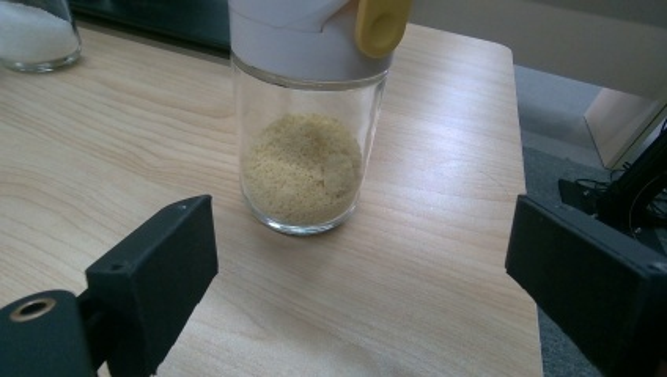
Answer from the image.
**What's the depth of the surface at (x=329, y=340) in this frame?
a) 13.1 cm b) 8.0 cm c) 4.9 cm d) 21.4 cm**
a) 13.1 cm

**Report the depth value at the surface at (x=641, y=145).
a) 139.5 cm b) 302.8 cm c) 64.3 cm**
a) 139.5 cm

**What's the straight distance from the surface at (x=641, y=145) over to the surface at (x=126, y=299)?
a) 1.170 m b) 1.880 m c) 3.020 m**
b) 1.880 m

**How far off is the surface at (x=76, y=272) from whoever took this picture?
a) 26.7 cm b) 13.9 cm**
b) 13.9 cm

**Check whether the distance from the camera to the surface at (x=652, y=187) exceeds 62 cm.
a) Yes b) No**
a) Yes

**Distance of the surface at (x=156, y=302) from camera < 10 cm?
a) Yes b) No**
a) Yes

